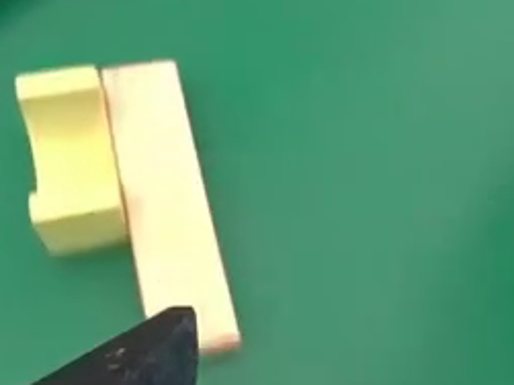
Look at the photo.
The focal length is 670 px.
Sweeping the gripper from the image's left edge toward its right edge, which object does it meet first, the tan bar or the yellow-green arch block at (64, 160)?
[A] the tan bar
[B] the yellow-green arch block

[B]

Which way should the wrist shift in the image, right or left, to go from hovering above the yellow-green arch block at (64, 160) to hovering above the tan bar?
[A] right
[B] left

[A]

